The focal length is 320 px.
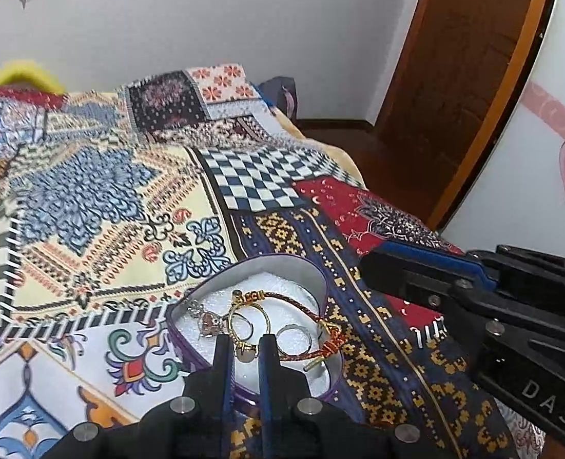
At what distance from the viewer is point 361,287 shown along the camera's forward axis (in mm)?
234

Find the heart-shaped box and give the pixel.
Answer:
(320, 288)

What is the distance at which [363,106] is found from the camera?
6.556ft

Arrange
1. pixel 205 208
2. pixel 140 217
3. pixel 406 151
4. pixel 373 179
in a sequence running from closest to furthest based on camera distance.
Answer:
1. pixel 140 217
2. pixel 205 208
3. pixel 373 179
4. pixel 406 151

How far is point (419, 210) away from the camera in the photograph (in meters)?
1.575

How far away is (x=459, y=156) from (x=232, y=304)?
5.772 feet

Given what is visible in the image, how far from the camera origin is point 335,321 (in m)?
0.209

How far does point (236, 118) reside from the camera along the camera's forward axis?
58.4cm

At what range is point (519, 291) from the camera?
0.368ft

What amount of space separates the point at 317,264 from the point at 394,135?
1928mm

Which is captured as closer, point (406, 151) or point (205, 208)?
point (205, 208)

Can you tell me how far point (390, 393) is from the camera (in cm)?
17.0

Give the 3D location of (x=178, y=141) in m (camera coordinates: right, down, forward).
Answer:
(-0.169, -0.150, 0.493)

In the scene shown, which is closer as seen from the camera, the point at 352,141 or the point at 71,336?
the point at 71,336

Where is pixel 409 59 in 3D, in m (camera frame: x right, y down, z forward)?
(0.805, -1.072, 1.652)

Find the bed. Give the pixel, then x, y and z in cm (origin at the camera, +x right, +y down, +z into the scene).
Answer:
(83, 221), at (-15.0, -1.0, 20.6)

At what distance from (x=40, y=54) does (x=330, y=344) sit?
131.9cm

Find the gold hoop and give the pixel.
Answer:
(247, 317)

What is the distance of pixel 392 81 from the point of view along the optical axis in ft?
5.944

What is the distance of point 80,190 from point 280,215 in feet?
0.575
